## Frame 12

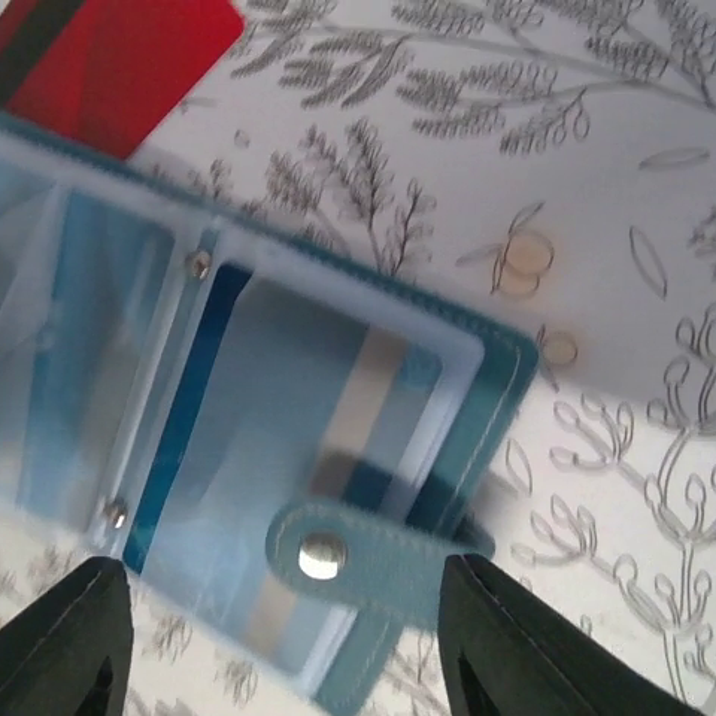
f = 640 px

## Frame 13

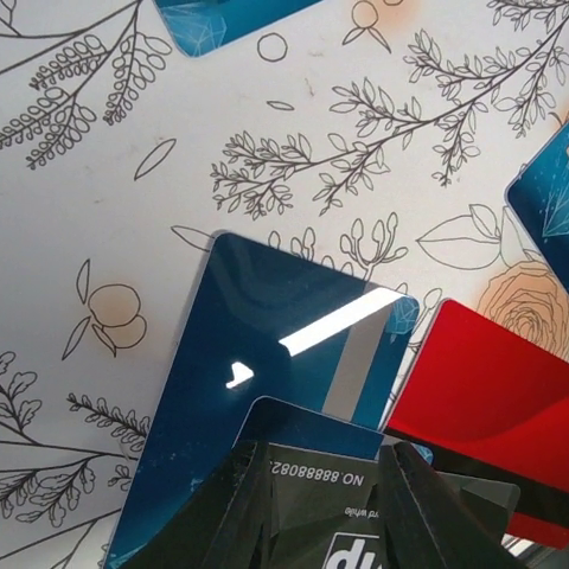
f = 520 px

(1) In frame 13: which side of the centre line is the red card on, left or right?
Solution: right
